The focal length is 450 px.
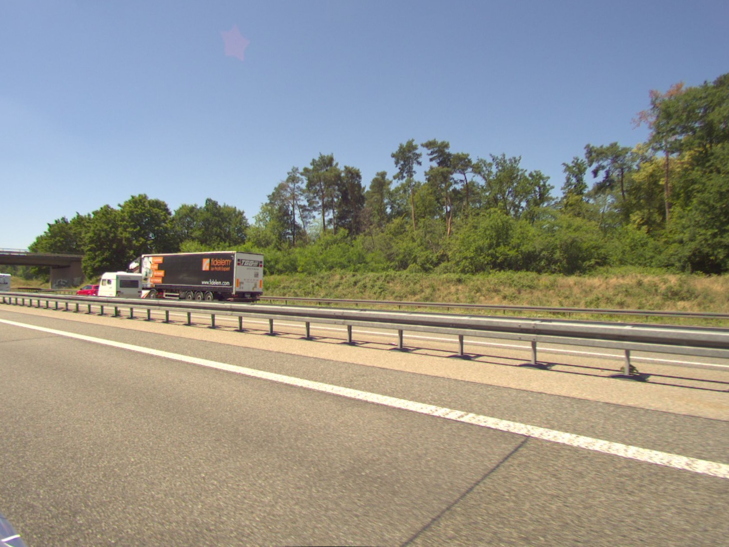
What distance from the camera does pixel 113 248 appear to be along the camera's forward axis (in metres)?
74.4

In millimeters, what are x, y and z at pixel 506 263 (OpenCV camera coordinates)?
(15189, -1119, 50144)

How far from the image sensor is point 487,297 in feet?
120

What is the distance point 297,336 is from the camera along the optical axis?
11714 mm

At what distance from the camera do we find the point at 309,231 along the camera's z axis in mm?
75236

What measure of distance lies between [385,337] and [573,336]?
529 centimetres

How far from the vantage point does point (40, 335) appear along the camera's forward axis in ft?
37.1

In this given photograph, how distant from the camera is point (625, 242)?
46.0m

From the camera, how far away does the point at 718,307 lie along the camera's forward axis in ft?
93.7

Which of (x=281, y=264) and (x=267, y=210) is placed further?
(x=267, y=210)

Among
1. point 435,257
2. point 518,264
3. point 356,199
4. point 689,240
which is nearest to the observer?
point 689,240

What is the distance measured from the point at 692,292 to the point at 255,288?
2824cm

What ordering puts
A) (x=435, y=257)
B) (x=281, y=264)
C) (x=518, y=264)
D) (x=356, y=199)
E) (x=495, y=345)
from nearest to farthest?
(x=495, y=345)
(x=281, y=264)
(x=518, y=264)
(x=435, y=257)
(x=356, y=199)

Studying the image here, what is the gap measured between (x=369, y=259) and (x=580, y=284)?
78.3 feet

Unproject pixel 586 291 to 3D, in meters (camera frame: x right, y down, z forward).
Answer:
(15.76, 1.26, 33.58)

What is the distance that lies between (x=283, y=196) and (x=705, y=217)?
51750 millimetres

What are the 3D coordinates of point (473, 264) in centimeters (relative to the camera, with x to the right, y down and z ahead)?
(1143, -92, 4897)

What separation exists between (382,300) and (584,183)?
5570 centimetres

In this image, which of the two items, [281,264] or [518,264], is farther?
[518,264]

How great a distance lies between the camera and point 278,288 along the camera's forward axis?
105 ft

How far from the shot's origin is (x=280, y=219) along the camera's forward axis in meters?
67.7

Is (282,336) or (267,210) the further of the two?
(267,210)

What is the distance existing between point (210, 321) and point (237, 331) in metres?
4.47
